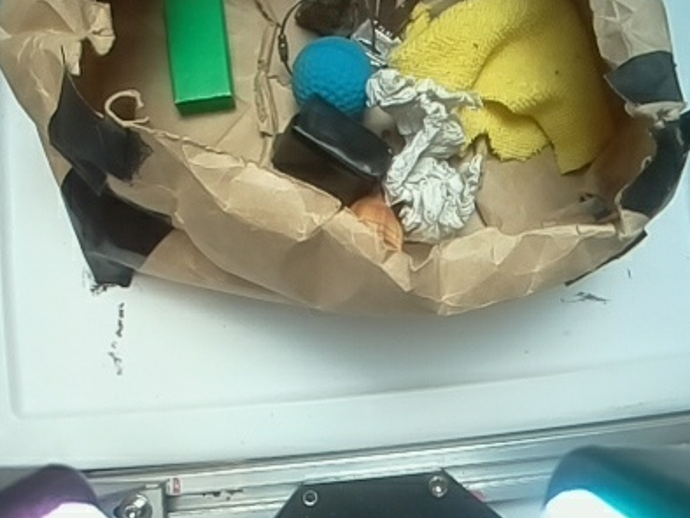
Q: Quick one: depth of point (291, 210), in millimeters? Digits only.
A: 201
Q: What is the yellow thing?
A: It is a piece of textured yellow cloth.
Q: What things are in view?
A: Paper bag, green block, dimpled blue ball, yellow cloth, shiny black object, crumpled pale paper, orange shell-like object, black tape
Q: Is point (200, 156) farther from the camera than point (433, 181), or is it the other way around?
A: point (433, 181)
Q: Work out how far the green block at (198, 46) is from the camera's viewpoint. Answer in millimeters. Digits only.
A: 304
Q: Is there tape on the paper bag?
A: Yes, black tape.
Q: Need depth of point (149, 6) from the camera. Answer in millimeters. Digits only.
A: 313
